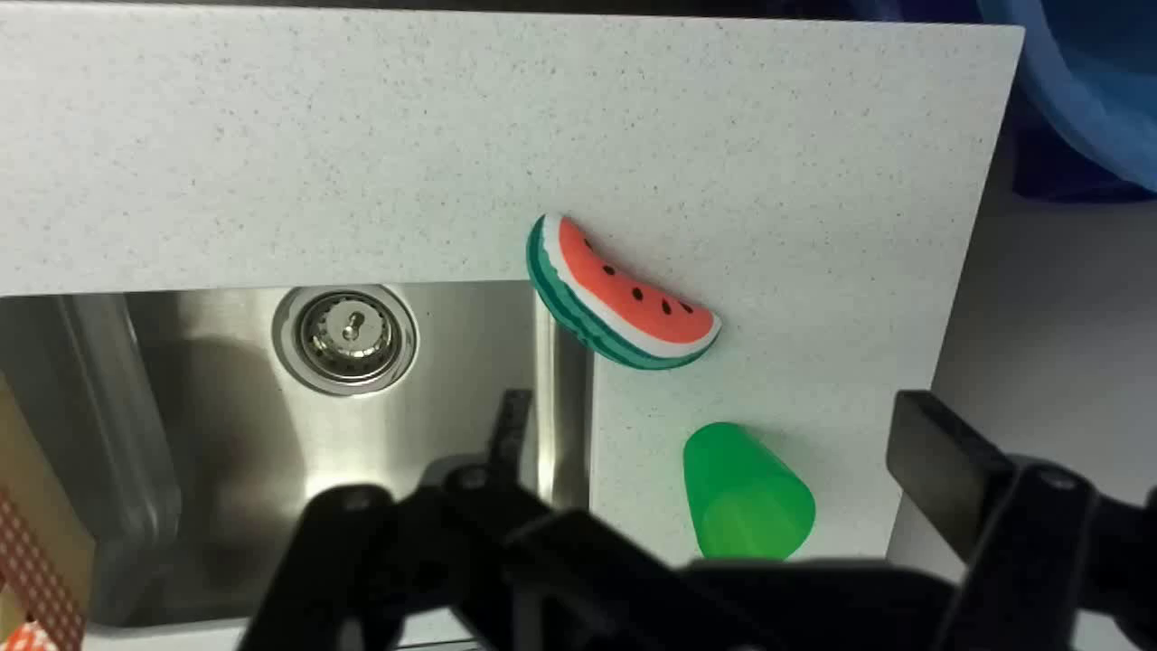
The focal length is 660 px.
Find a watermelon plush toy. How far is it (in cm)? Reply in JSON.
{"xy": [622, 303], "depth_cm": 37.3}
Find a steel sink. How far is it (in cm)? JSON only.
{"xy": [462, 371], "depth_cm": 60.8}
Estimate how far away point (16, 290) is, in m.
0.372
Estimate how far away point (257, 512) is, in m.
0.621
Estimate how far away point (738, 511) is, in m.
0.406
